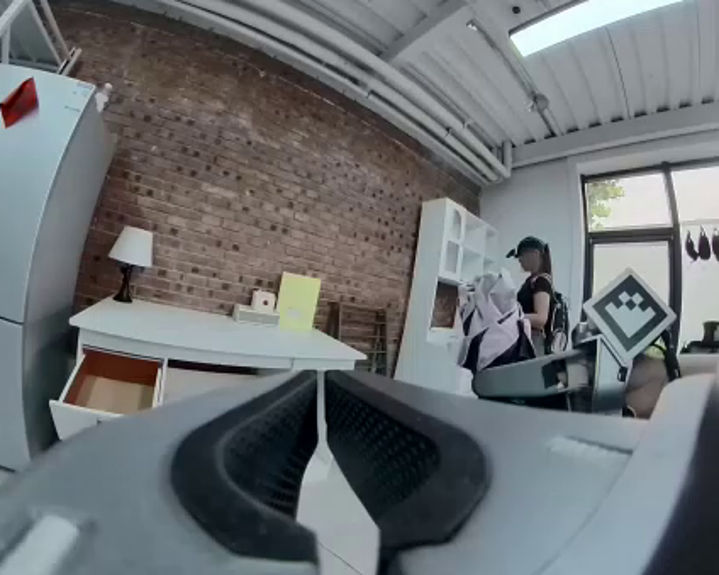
(1) Locate the yellow sheet with one point.
Solution: (297,301)
(2) How far back from the lens is the spot at pixel (243,150)?
Solution: About 129 centimetres
(3) Compute the depth of the spot at pixel (260,290) in camera coordinates.
Solution: About 146 centimetres
(4) I want to know how far the small lamp is from the camera.
Solution: About 88 centimetres
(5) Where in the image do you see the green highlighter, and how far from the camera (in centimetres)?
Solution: No green highlighter in this image
